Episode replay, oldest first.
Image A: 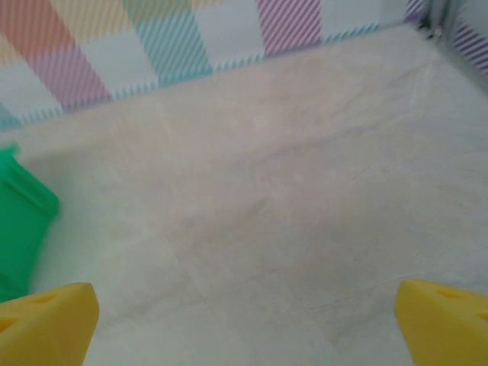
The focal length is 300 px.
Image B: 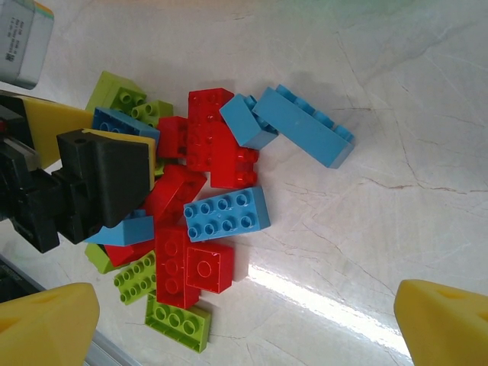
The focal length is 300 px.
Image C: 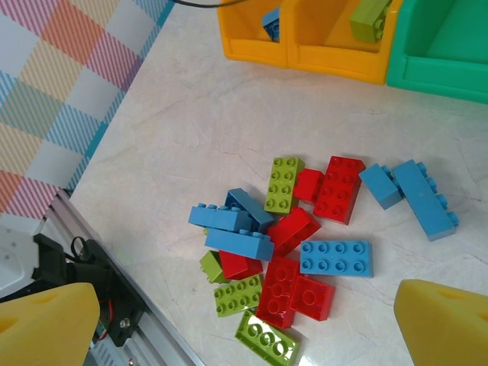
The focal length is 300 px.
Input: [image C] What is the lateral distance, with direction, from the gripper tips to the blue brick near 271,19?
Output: 39 mm right
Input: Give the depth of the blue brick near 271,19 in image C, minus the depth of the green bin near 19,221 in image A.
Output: 124 mm
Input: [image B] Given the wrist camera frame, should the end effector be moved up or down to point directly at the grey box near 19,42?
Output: up
